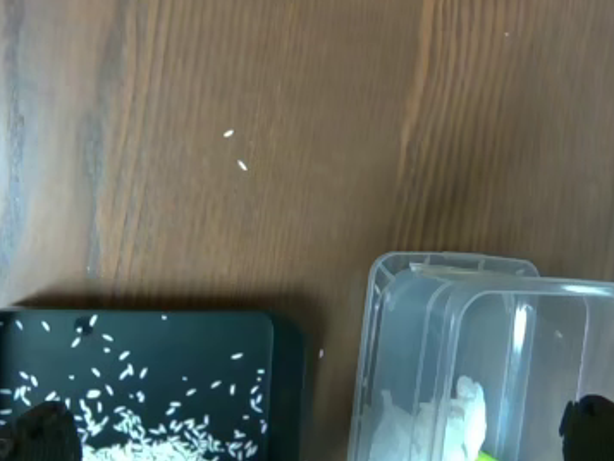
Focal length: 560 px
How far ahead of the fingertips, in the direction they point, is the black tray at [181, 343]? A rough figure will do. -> Still 8 inches.
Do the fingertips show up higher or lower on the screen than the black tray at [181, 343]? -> In the shot, the fingertips appear lower than the black tray at [181, 343].
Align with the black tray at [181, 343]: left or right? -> My answer: left.
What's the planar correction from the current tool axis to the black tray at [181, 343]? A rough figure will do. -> Shift 3 inches left and 6 inches down.
